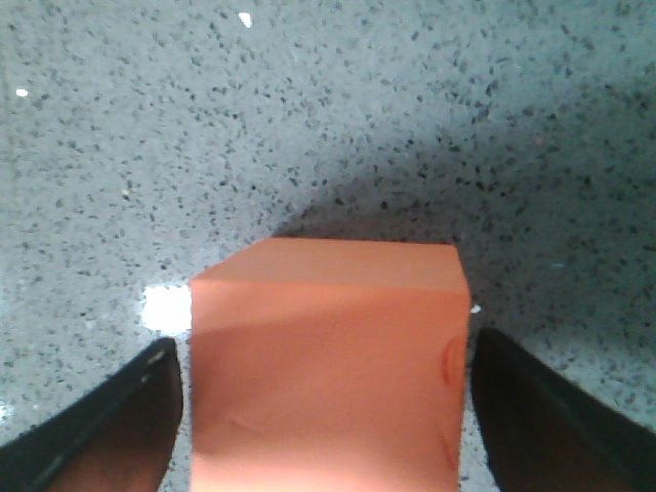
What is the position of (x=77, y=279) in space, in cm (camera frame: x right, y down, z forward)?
(-9.0, 1.6, 18.6)

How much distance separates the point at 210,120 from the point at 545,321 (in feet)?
0.412

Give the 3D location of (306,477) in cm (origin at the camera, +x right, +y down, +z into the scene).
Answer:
(-0.4, 5.5, 11.5)

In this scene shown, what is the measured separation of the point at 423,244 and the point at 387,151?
0.104ft

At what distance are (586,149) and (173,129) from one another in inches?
5.13

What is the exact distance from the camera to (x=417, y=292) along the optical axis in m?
0.106

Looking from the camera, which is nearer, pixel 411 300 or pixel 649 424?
pixel 411 300

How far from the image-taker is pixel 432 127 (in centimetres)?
15.6

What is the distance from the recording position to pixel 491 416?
106mm

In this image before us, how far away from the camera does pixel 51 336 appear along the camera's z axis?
0.191m

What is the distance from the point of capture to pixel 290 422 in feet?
0.373

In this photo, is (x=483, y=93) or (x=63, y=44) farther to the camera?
(x=63, y=44)

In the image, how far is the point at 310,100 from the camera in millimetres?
162

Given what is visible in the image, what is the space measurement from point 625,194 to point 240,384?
0.122m

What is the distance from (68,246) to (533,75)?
0.545ft

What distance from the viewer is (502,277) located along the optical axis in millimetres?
159

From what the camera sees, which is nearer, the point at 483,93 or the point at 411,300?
the point at 411,300

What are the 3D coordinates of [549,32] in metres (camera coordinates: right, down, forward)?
(0.065, -0.058, 0.147)

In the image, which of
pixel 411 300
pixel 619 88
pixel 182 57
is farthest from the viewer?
pixel 182 57

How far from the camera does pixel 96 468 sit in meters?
0.077

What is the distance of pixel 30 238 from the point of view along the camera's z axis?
187mm

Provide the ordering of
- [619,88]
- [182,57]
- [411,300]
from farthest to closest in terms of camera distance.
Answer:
[182,57], [619,88], [411,300]

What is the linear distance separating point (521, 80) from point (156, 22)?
117 millimetres
